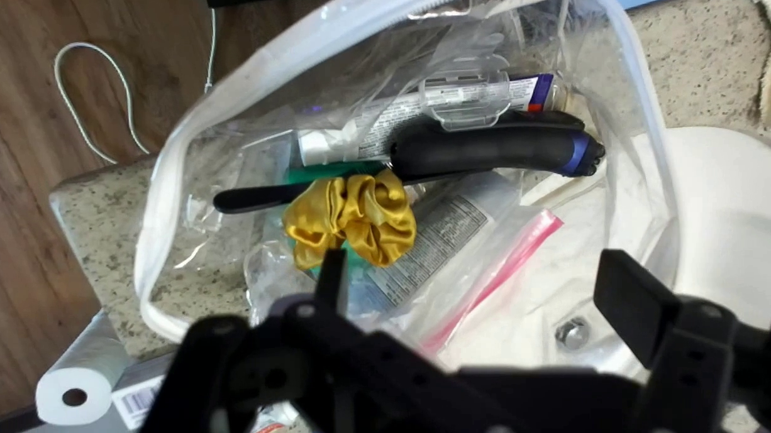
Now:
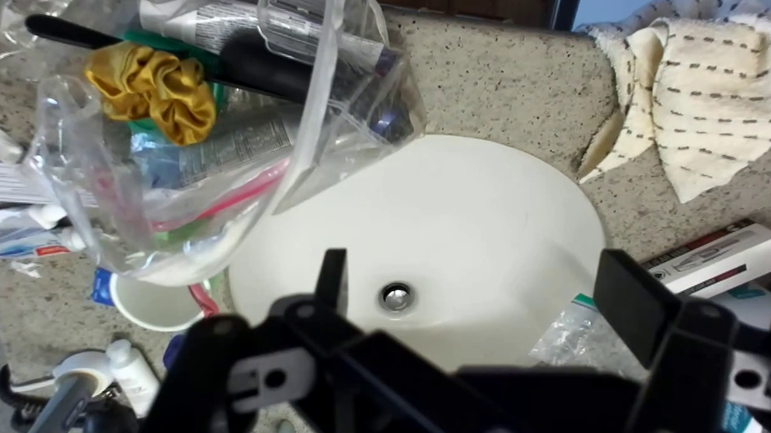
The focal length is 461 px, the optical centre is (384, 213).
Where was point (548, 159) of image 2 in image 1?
[723, 123]
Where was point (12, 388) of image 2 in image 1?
out of view
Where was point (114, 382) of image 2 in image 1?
out of view
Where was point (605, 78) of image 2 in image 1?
[752, 16]
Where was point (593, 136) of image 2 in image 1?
[761, 80]
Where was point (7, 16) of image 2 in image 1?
[192, 207]
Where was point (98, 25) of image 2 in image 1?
[268, 179]
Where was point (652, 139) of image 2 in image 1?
out of view
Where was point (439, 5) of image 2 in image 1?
hidden
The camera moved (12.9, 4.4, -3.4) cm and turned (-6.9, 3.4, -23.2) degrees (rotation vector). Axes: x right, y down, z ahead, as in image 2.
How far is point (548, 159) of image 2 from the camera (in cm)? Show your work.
Same point in image 1: (723, 123)
Lens distortion: small
Without the rotation = (723, 123) rotated by (6.9, -3.4, 23.2) degrees = (705, 204)
Parallax in x = 705 − 548 = 157 px
Pixels from centre = 705 − 384 = 321 px
Depth = (focal length × move right − pixels from centre × move ahead) / parallax = (461 × 12.9 − 321 × (-3.4)) / 157 = (5946.9 − (-1091.4)) / 157 = 7038.3 / 157 = 44.8 cm
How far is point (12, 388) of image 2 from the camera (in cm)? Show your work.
Same point in image 1: out of view, so can't triangulate
Depth by eye ≈ 49.4 cm
